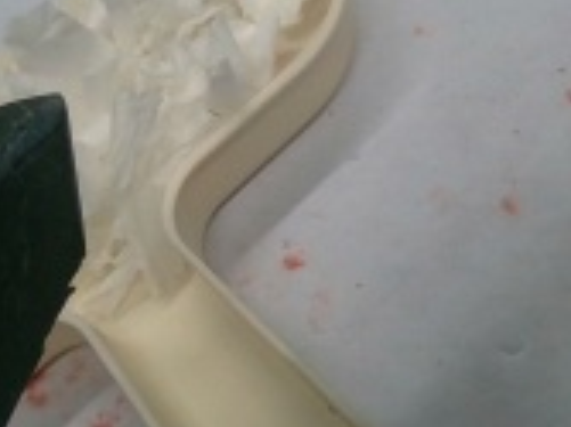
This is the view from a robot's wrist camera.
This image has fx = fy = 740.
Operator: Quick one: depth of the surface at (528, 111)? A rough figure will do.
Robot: 16 centimeters
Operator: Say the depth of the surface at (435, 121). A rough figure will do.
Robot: 16 centimeters
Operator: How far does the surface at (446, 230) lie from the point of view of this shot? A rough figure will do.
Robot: 15 centimeters
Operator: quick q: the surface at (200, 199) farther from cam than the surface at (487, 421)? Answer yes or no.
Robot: yes
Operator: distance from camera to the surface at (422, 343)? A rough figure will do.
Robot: 14 centimeters
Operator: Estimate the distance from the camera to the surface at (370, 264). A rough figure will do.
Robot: 15 centimeters
